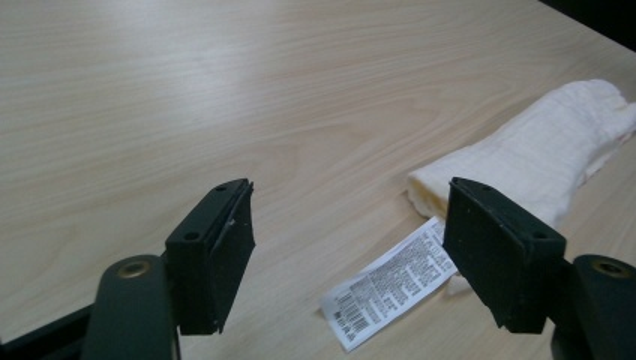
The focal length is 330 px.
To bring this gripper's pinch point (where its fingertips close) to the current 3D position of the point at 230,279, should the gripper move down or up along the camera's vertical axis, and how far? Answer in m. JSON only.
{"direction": "down", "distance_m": 0.017}

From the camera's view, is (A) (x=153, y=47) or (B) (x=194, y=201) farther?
(A) (x=153, y=47)

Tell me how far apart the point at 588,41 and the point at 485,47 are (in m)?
0.21

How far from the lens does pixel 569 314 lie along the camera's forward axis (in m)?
0.06

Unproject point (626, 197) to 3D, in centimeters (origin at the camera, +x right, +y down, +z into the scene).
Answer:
(24.3, 1.3, 25.5)

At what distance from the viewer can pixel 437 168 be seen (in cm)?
20.6

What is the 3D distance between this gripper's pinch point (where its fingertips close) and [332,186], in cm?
9.0

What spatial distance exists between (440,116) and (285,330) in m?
0.21

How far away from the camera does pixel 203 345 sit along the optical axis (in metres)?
0.14

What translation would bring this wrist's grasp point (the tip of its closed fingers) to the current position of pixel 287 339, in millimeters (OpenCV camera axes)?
(-23, 64, 31)

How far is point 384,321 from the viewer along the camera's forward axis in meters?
0.16

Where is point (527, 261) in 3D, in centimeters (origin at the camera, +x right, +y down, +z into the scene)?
(4.3, 1.7, 6.6)

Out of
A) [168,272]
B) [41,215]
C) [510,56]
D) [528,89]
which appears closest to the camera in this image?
[168,272]

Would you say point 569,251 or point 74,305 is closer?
point 74,305

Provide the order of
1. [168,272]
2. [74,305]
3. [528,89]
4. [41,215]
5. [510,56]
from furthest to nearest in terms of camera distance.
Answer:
[510,56]
[528,89]
[41,215]
[74,305]
[168,272]

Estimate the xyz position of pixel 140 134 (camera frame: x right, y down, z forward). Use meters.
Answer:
(-0.110, -0.028, 0.200)

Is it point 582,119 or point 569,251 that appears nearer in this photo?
point 569,251

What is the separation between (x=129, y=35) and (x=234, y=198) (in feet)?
0.81

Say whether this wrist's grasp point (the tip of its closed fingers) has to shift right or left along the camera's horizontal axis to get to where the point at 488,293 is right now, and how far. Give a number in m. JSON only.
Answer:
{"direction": "right", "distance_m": 0.032}

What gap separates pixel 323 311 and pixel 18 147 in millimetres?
187

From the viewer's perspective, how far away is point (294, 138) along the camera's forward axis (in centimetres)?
22.3

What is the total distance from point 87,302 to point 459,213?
15.3cm

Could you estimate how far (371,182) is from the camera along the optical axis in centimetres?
21.2

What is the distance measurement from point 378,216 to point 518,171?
0.09m

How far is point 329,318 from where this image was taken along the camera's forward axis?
15.4 cm

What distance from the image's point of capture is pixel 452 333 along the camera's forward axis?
161mm

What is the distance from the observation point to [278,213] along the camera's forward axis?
0.18 metres
